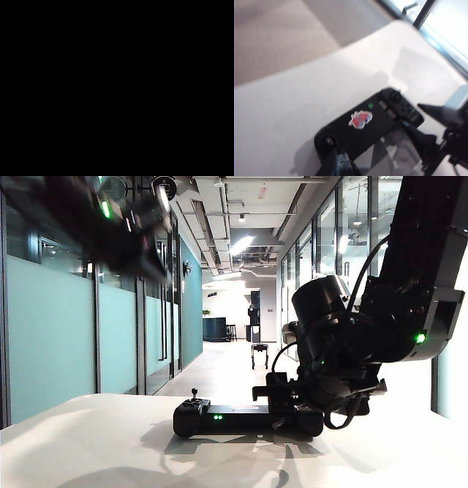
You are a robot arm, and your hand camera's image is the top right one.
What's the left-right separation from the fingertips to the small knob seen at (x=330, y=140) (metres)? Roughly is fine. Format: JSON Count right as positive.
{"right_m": -0.03}
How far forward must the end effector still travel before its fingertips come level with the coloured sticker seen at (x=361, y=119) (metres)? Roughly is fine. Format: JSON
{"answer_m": 0.20}
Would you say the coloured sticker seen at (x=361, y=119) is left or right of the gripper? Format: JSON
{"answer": "right"}
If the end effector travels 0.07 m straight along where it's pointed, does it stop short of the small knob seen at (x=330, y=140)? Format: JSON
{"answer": true}
